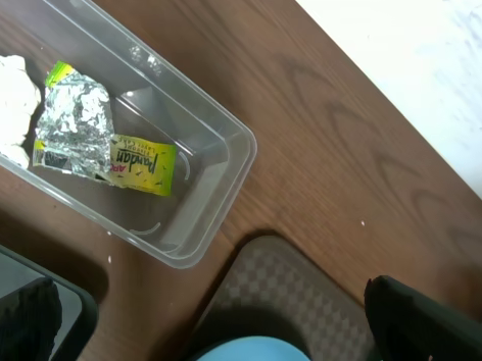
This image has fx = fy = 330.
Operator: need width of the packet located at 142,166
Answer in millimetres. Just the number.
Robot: 64
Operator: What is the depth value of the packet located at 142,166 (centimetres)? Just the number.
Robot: 33.0
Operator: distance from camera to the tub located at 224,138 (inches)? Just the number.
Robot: 12.1
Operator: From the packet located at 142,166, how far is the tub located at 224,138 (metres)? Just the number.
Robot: 0.087
